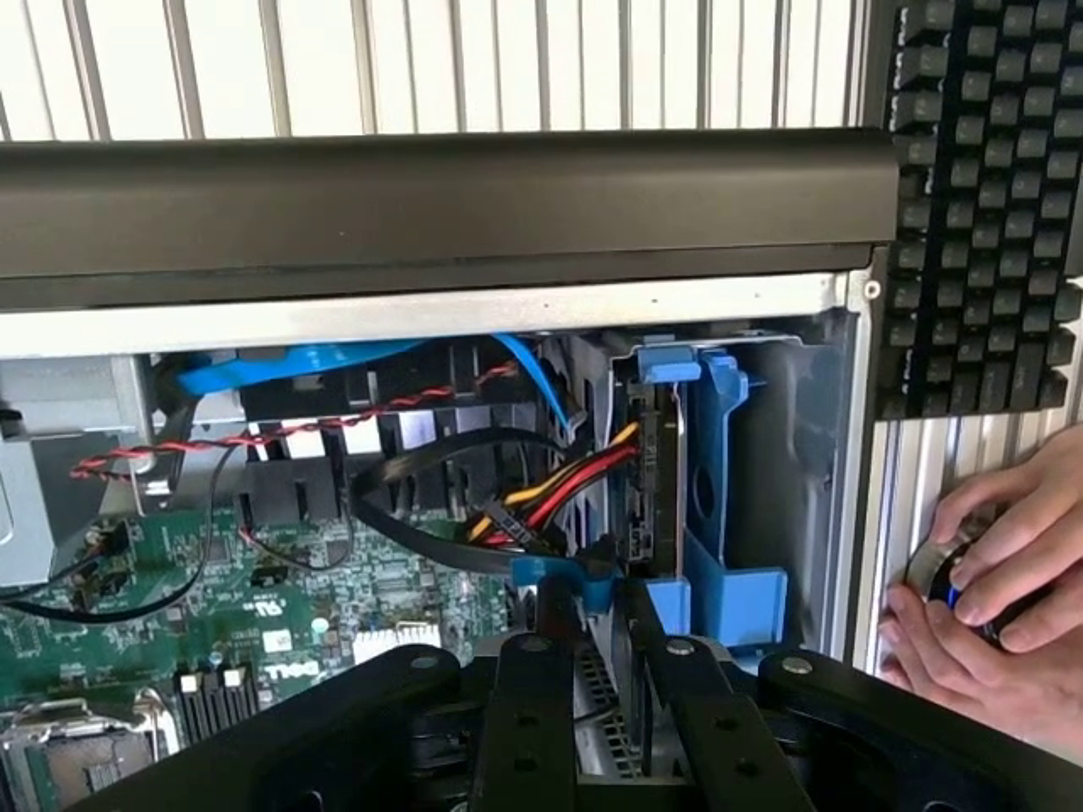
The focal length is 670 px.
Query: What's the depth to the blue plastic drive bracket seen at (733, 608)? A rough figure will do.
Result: Roughly 9 inches.
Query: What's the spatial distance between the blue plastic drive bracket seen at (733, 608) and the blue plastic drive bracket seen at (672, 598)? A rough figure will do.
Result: That's roughly 1 inch.
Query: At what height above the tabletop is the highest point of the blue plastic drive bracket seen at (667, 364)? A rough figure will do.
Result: It reaches 7 inches.
